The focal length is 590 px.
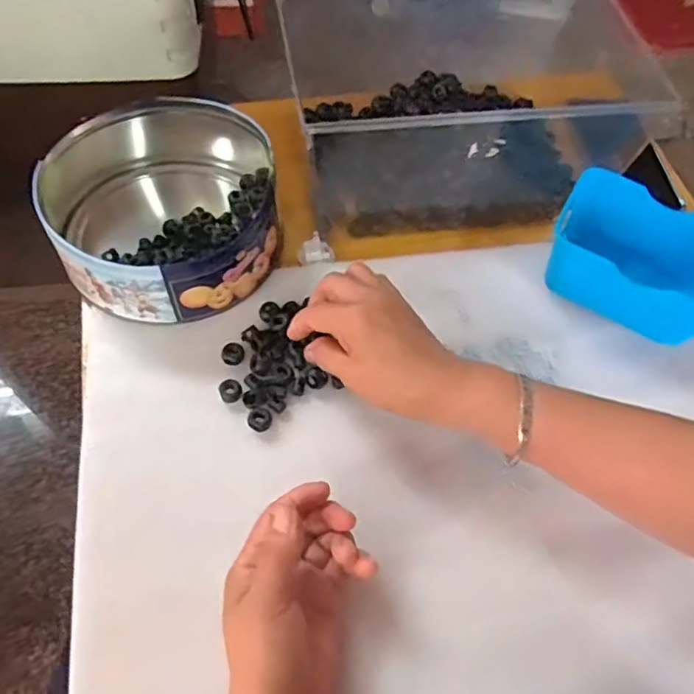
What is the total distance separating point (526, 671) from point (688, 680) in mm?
95

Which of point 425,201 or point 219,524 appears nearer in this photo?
point 219,524

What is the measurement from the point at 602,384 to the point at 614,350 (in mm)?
32

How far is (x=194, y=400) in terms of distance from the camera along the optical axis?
444 mm

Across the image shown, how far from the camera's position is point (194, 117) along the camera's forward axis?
1.677 ft

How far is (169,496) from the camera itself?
402 mm

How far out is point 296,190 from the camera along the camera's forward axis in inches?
20.91

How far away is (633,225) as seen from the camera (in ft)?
1.679

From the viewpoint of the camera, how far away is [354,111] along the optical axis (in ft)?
1.986

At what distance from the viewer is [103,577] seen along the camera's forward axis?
0.365 meters

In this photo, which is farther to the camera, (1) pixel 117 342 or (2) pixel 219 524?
(1) pixel 117 342

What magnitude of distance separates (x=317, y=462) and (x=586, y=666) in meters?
0.218

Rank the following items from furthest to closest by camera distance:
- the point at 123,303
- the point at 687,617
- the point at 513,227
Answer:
the point at 513,227, the point at 123,303, the point at 687,617

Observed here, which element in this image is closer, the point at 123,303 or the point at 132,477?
the point at 132,477

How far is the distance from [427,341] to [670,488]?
166 mm

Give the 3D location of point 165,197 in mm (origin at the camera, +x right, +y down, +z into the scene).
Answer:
(-174, -143, 565)

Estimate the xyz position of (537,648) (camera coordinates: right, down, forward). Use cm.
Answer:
(12.4, 19.7, 38.4)

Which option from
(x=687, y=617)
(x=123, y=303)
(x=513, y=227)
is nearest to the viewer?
(x=687, y=617)

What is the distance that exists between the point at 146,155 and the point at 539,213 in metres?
0.354

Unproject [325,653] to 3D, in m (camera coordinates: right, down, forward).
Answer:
(-0.012, 0.176, 0.339)

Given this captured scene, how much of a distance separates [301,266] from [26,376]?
0.750 meters

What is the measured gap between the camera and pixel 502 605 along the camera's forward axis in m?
0.395

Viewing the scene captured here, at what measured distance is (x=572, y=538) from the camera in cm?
40.5
